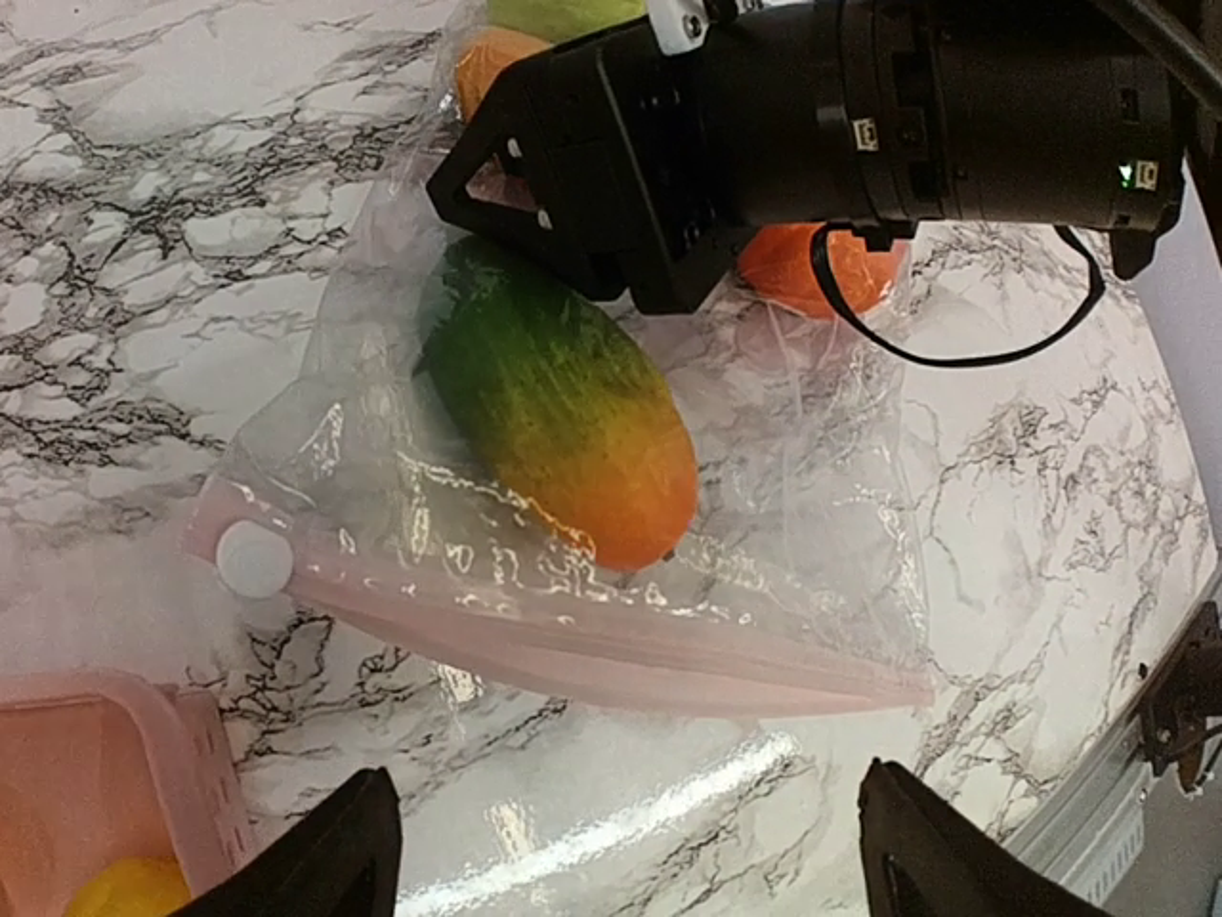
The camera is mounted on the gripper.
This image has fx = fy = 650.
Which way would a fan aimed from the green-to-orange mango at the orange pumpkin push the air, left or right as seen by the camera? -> Right
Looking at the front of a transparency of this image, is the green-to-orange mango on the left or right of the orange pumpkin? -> Left
